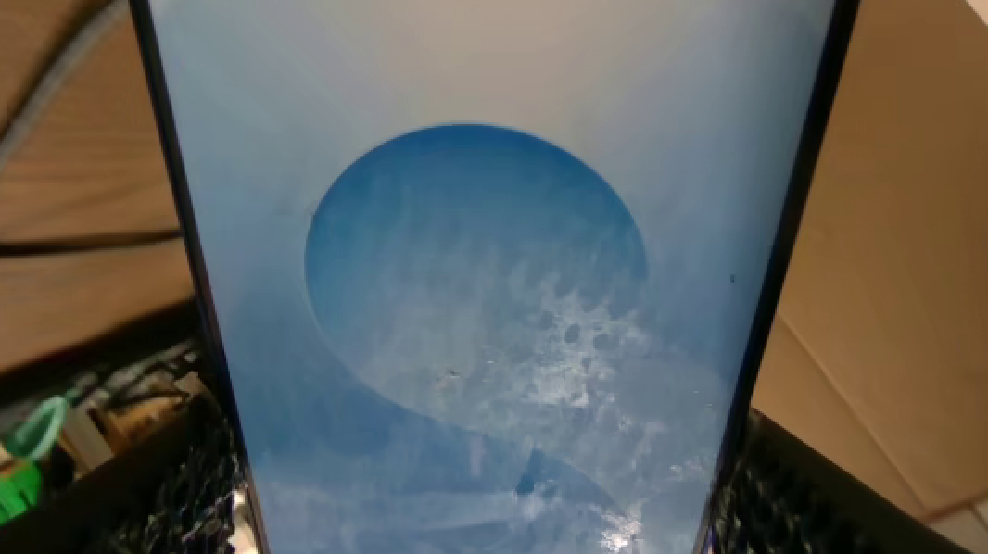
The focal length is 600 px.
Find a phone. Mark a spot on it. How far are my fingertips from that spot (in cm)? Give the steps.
Where the fingertips would meet: at (480, 436), depth ≈ 9.5 cm
Phone: at (492, 82), depth ≈ 6.9 cm
Ahead = object depth - fingertip depth = 6.9 - 9.5 = -2.6 cm
Right of the fingertips ≈ 0.2 cm
Down from the fingertips ≈ -5.0 cm
Total distance = √(ahead² + right² + down²) = √((-2.6)² + 0.2² + (-5.0)²) = 5.6 cm
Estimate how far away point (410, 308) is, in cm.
8.1
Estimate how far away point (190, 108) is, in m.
0.072
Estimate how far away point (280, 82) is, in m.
0.070
